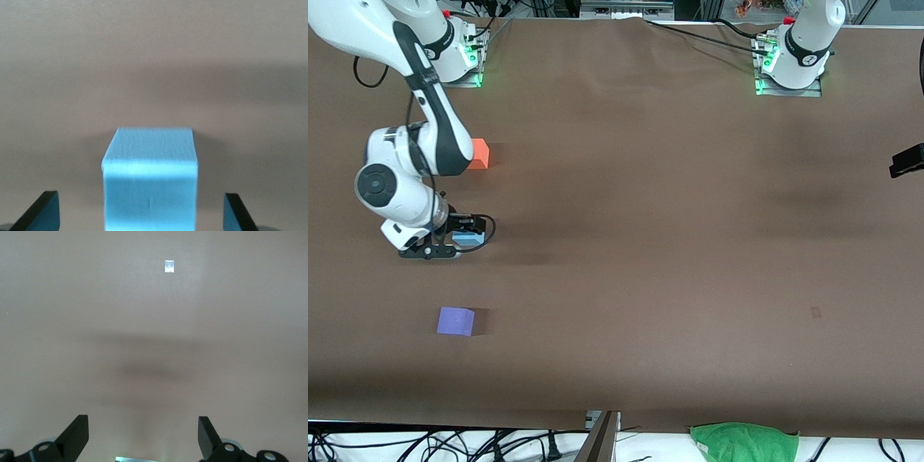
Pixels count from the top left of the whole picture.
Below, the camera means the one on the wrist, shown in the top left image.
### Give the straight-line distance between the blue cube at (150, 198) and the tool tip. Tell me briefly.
Looks like 0.4 cm.

